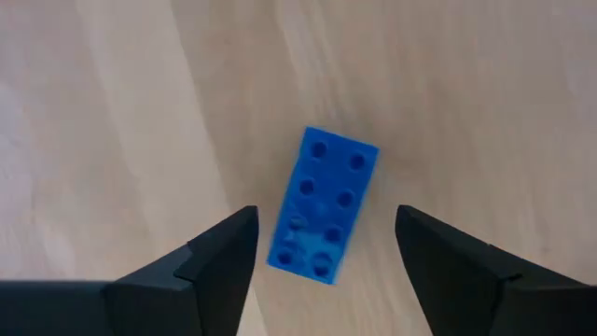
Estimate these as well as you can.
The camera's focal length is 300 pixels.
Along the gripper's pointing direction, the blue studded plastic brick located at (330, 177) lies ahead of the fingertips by 1 inch.
